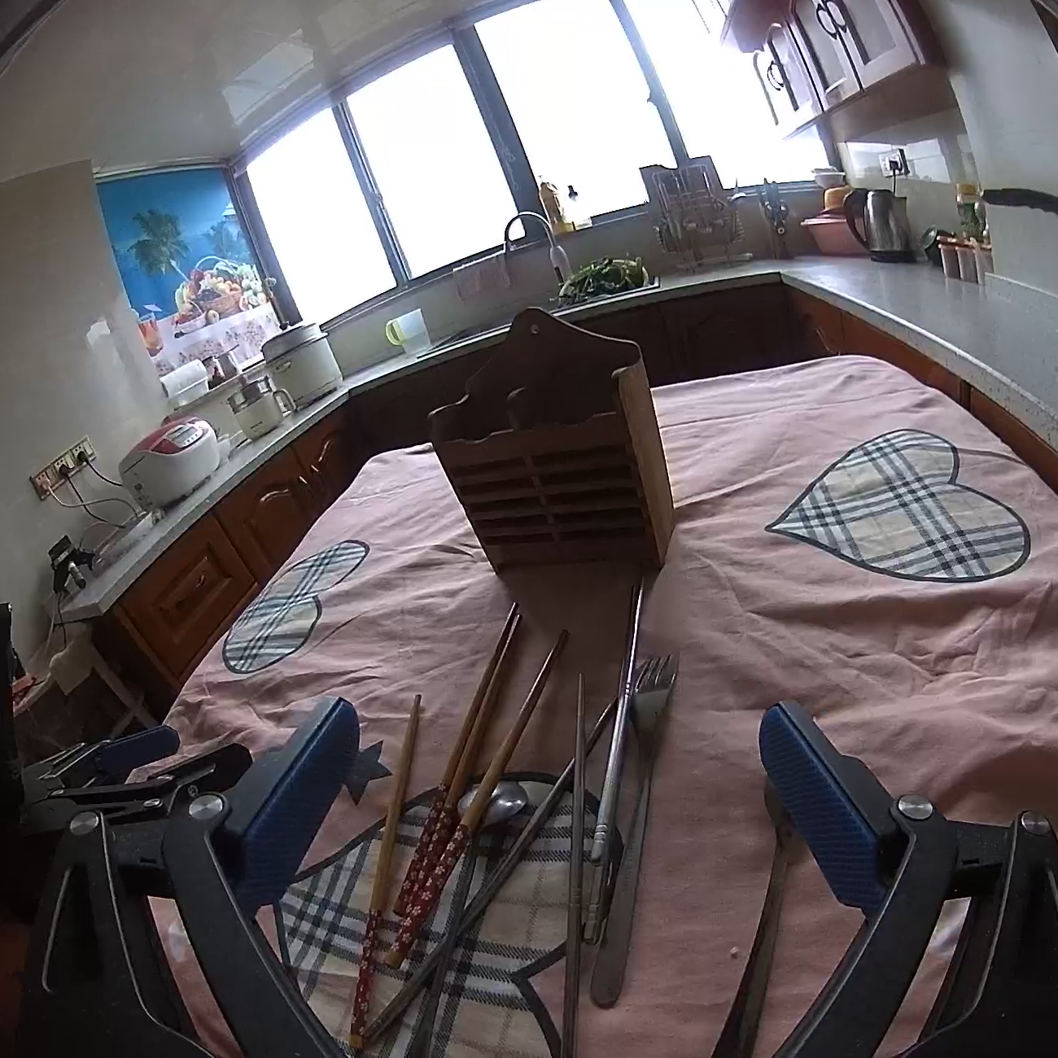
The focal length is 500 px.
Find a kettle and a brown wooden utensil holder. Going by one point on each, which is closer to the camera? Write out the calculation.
Kettle: pixel (882, 211), depth ~ 90.9 cm
Brown wooden utensil holder: pixel (548, 449), depth ~ 31.9 cm
Depths: 31.9 < 90.9
Answer: brown wooden utensil holder
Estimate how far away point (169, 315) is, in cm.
141.6
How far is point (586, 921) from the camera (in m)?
0.166
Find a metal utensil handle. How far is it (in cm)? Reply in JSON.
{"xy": [607, 810], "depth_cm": 20.5}
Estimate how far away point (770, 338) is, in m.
1.208
